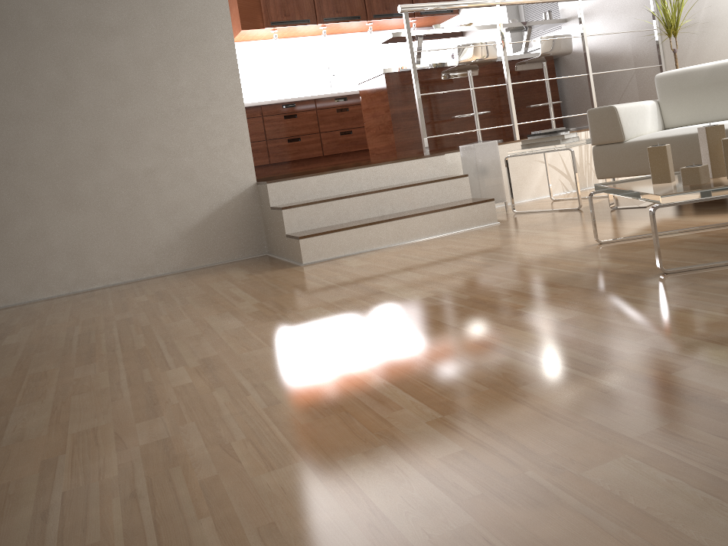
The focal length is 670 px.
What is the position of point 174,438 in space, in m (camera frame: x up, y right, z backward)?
(-0.34, -0.39, -1.46)

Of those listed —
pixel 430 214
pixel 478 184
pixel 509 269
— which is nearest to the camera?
pixel 509 269

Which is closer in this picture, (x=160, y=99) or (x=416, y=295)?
(x=416, y=295)

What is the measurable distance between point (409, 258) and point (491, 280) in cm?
80

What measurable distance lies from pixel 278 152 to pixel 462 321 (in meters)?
5.50

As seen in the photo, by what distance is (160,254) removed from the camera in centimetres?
396

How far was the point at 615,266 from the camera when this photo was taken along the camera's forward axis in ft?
7.77

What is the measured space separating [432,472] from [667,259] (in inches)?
62.1

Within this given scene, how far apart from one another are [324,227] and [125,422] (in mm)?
2242

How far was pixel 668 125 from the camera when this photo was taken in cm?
388

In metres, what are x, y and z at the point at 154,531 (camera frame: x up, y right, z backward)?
(-0.39, -0.32, -1.10)

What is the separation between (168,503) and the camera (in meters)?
1.18

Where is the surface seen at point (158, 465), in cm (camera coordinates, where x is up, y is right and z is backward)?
(-36, -39, -134)

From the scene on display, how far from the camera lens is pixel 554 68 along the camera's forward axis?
20.9ft

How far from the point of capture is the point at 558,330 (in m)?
1.76

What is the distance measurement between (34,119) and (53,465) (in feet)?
9.13

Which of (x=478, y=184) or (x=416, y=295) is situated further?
(x=478, y=184)

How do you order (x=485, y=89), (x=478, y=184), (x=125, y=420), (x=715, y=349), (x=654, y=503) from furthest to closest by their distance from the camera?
(x=485, y=89) > (x=478, y=184) > (x=125, y=420) > (x=715, y=349) > (x=654, y=503)

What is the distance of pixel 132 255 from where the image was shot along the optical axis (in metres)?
3.90

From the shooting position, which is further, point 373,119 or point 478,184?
point 373,119

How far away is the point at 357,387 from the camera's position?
5.20ft

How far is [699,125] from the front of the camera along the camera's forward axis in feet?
11.4

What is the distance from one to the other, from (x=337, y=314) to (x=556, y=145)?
225 cm
